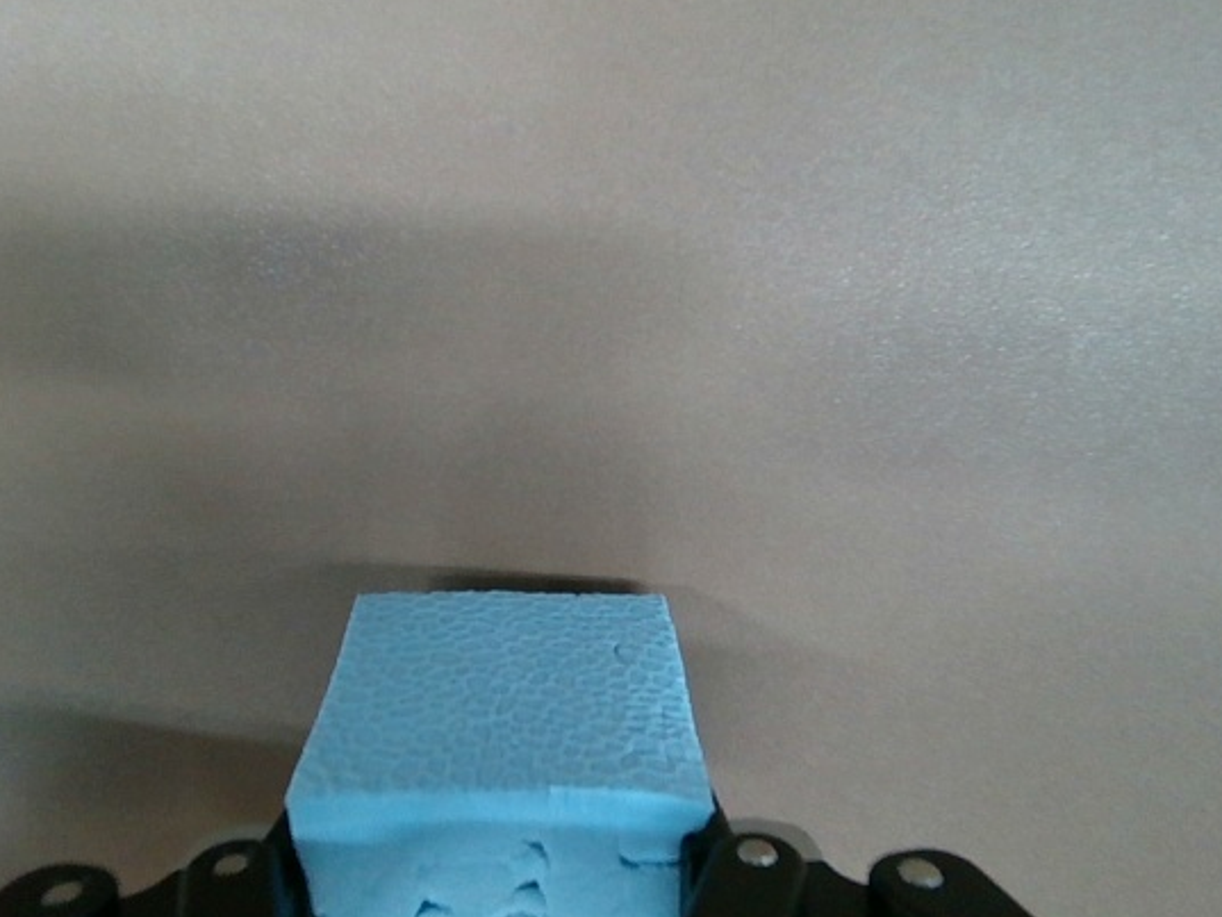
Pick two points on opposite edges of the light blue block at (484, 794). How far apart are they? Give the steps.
True span ~ 5.9 cm
Edges: (287, 794), (711, 794)
Span in the image = 711 - 287 = 424 px
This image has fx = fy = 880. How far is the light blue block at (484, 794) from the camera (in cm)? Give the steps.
Distance from the camera = focal length * true span / span in the image = 880 * 5.9 / 424 = 12.2 cm
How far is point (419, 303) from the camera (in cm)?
17.6
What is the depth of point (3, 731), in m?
0.20
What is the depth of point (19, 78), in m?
0.18
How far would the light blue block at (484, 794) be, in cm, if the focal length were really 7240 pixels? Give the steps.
Distance from the camera = focal length * true span / span in the image = 7240 * 5.9 / 424 = 100.7 cm
